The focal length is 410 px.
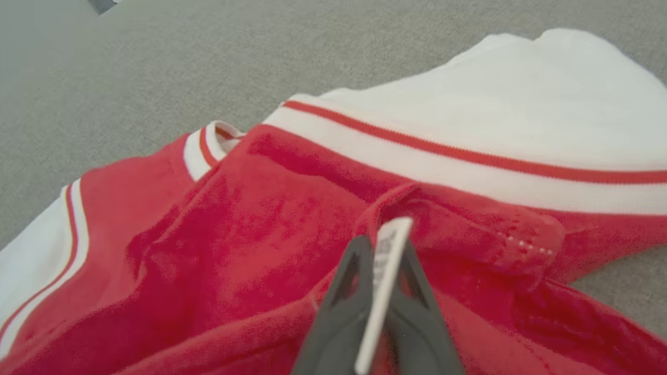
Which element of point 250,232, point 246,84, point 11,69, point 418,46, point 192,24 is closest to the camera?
point 250,232

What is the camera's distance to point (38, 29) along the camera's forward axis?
0.910 metres

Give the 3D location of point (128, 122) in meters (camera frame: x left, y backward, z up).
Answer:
(0.123, -0.270, 0.038)

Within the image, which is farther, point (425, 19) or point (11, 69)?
point (11, 69)

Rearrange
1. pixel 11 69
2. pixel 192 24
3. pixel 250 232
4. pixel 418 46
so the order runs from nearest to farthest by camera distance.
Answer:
pixel 250 232, pixel 418 46, pixel 192 24, pixel 11 69

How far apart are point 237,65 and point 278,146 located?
0.158 metres

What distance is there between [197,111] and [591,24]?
21.6 centimetres

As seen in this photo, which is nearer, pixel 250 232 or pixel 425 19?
pixel 250 232

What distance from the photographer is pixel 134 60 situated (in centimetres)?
32.8

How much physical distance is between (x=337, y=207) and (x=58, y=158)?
0.209m

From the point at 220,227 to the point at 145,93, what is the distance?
0.622ft

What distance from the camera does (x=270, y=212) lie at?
0.432 ft

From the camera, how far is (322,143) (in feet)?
0.451

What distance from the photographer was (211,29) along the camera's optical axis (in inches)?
13.11

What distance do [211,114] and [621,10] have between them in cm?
22.1

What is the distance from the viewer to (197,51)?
0.312 m

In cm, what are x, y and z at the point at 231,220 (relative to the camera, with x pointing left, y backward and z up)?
(3.2, -13.6, -1.1)

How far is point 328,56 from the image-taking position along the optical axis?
246 mm

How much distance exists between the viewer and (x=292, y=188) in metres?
0.132

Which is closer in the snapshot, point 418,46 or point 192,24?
point 418,46

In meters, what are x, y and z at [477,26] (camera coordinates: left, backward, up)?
(-0.077, -0.217, 0.086)

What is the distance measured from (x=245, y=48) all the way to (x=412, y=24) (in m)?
0.114

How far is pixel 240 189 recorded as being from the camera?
0.137m
